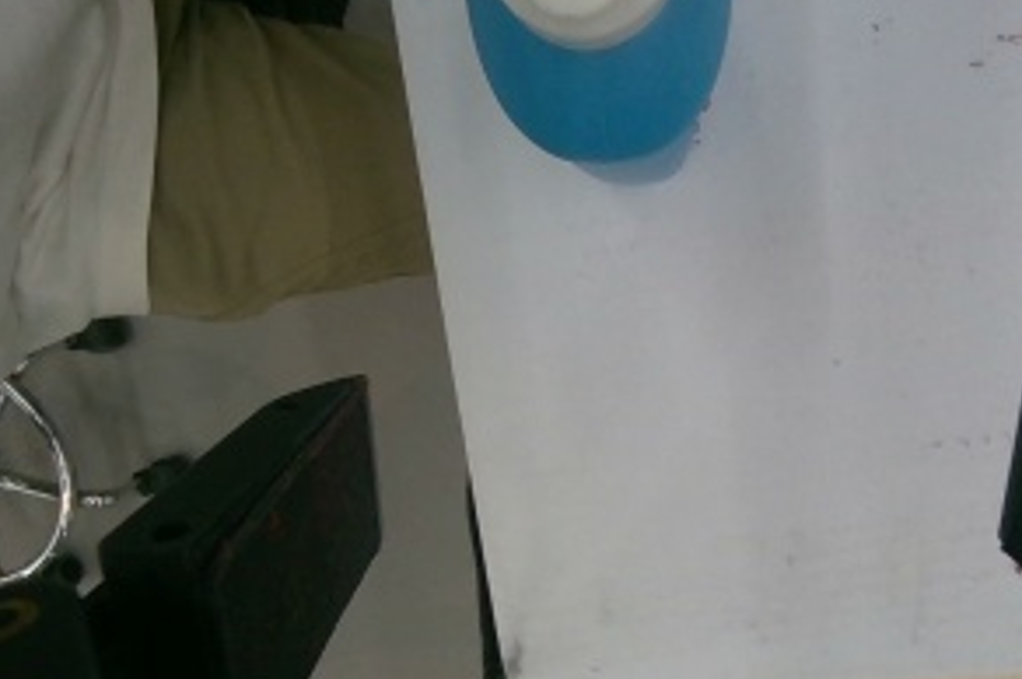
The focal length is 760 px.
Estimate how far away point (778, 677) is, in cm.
35.4
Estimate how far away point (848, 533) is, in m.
0.336
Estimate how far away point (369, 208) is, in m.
0.430
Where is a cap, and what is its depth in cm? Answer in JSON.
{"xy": [596, 22], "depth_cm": 11.5}
